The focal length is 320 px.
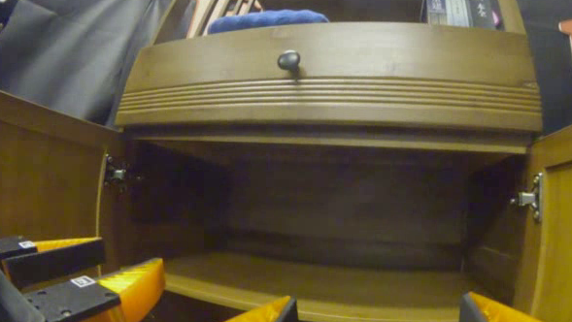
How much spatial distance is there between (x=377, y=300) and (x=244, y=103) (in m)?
0.34

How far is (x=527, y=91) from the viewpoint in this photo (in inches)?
10.00

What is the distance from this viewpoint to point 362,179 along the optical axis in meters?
0.69

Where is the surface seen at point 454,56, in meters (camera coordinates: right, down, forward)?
(0.177, -0.135, 0.290)

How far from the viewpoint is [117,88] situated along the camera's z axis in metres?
0.83

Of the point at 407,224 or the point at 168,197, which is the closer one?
the point at 168,197

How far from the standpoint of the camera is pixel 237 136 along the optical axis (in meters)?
0.36

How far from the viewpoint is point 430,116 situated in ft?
0.92

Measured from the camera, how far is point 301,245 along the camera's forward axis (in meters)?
0.71

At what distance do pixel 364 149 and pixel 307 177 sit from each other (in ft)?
1.29

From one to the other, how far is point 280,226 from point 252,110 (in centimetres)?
46.0

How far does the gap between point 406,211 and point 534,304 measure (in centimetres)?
44.5

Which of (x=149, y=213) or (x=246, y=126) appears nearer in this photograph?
(x=246, y=126)

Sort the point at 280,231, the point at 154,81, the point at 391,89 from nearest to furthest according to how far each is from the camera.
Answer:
the point at 391,89, the point at 154,81, the point at 280,231

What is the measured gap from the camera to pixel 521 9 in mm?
641

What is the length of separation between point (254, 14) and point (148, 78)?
0.19m

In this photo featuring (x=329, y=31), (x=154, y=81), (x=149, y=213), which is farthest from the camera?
(x=149, y=213)

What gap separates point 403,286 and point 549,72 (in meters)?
0.75

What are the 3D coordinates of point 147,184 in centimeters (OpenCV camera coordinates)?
(-24.5, 4.3, 50.7)

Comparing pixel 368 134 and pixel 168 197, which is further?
pixel 168 197

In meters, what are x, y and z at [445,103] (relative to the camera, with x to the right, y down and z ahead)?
(0.157, -0.069, 0.279)

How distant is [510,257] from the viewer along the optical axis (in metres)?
0.29

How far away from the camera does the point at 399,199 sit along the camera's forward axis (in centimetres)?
65.2
